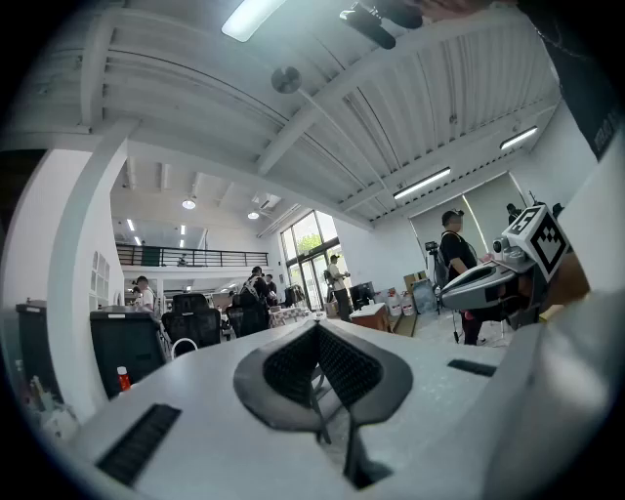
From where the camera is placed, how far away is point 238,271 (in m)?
6.647

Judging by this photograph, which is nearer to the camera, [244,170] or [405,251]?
[244,170]

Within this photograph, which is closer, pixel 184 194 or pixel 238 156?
pixel 238 156

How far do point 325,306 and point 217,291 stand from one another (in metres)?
5.658

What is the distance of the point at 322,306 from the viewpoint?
6041 millimetres

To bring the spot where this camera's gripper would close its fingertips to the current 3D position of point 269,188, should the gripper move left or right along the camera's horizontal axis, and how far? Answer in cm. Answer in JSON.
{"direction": "left", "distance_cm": 60.6}

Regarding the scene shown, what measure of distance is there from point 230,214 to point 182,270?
3.777m

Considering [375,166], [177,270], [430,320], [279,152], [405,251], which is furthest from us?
[177,270]

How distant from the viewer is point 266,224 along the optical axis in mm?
8185

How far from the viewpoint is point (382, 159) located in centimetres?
203.8

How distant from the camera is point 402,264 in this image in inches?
158.15

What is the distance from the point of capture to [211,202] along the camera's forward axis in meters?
6.388

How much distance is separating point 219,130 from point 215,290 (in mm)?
7649

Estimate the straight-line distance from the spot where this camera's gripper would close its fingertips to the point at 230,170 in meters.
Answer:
1.801

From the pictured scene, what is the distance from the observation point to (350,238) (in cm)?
515.3

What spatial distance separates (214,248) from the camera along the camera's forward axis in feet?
20.770

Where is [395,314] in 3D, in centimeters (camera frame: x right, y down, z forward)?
(204.3, 166.2, 324.2)

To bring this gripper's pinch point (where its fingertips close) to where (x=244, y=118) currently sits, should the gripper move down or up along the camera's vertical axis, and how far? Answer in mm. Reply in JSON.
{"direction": "up", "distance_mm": 1329}

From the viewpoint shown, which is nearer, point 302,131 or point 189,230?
point 302,131

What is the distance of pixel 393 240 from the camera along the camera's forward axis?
425.2 centimetres

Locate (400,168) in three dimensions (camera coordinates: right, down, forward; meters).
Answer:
(1.597, -1.480, 2.303)

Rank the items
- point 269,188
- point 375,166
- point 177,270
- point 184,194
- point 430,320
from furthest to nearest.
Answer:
1. point 184,194
2. point 177,270
3. point 430,320
4. point 375,166
5. point 269,188

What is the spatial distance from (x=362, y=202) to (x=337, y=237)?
296.0cm

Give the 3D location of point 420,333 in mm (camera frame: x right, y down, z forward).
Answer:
(2003, 1606, 2210)

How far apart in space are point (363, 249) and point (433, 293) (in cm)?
247.2

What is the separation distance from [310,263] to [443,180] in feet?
18.699

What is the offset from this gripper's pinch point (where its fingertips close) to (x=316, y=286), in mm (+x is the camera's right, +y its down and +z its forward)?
(111, 1597, 6166)
